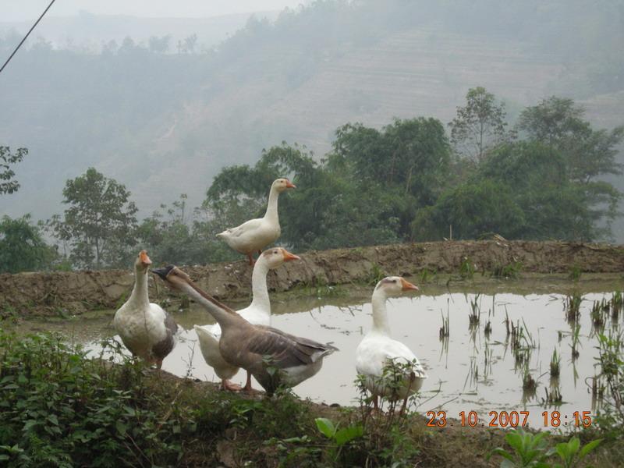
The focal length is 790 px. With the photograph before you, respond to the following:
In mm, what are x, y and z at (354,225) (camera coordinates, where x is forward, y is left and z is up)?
(18625, -1007, 212)

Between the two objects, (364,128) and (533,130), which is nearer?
(364,128)

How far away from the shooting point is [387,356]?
5848 mm

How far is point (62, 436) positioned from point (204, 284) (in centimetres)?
567

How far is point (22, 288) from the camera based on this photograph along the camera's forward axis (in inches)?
400

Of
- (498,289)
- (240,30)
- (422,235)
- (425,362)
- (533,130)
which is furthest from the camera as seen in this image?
(240,30)

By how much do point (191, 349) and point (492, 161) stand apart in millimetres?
15549

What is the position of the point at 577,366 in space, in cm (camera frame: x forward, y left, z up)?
(725, -245, -123)

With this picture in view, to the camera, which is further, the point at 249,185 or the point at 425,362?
the point at 249,185

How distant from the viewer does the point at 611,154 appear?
26.5m

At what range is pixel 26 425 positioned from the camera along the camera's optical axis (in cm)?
500

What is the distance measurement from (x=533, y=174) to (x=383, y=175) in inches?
168

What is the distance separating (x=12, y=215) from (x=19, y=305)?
36.7 m

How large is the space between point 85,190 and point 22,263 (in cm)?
298

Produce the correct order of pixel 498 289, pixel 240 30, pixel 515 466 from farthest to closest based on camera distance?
1. pixel 240 30
2. pixel 498 289
3. pixel 515 466

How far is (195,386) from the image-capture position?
618 cm

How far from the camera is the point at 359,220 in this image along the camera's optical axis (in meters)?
18.7

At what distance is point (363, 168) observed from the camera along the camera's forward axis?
70.6 ft

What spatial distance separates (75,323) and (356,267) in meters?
4.39

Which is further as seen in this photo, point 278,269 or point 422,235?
point 422,235

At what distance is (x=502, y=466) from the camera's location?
4590 mm

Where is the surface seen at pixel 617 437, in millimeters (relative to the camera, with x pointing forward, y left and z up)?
(5258, -2042, -1359)

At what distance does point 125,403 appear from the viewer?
18.4 ft
